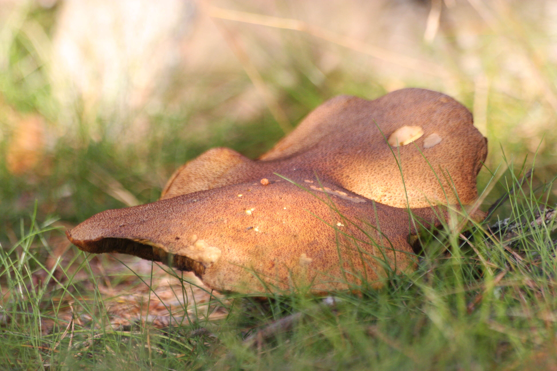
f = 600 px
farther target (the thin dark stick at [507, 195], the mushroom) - The thin dark stick.
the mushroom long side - 0.141 m.
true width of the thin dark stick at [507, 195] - 0.002 m.
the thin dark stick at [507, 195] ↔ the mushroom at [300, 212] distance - 0.101 m.
